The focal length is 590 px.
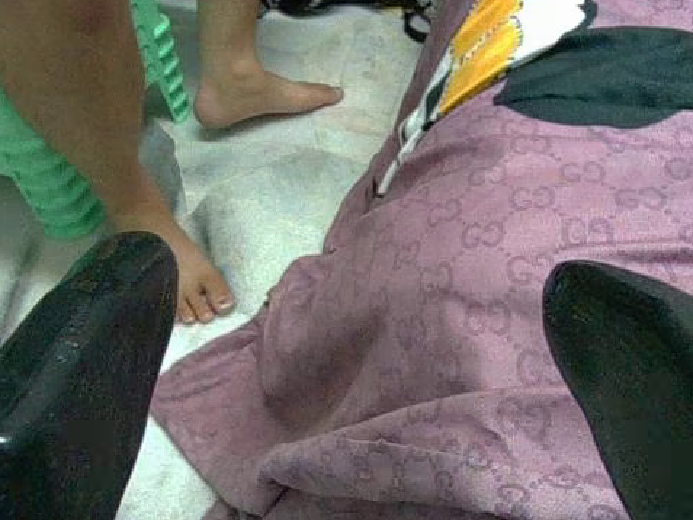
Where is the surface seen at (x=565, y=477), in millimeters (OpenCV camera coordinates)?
(62, 61, 171)

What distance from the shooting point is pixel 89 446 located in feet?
0.225

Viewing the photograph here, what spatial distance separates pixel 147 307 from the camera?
0.281 feet

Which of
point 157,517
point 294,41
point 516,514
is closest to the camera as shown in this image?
point 516,514

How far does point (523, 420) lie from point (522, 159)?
4.26 inches

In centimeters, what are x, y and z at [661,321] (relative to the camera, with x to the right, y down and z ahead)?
(3.9, 0.8, 7.5)

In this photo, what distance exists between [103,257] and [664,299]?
76mm

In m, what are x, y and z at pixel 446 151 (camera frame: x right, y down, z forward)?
(0.047, -0.051, 0.280)

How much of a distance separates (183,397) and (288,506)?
32.4cm

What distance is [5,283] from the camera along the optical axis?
2.471ft

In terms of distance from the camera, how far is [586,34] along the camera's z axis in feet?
0.975

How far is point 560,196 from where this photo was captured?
0.217 metres

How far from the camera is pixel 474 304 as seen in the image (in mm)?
204

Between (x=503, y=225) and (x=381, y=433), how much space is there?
8.7cm

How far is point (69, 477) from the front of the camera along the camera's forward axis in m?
0.065

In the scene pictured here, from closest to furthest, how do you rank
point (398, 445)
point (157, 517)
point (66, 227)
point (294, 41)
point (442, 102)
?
point (398, 445)
point (442, 102)
point (157, 517)
point (66, 227)
point (294, 41)

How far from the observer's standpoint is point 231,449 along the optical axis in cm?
59.2

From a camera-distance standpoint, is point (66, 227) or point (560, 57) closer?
point (560, 57)

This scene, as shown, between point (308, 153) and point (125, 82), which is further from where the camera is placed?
point (308, 153)

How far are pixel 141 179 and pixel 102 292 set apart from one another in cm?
63.1

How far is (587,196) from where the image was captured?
0.701ft

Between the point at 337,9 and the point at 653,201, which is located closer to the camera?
the point at 653,201

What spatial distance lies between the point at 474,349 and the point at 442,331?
1.5cm
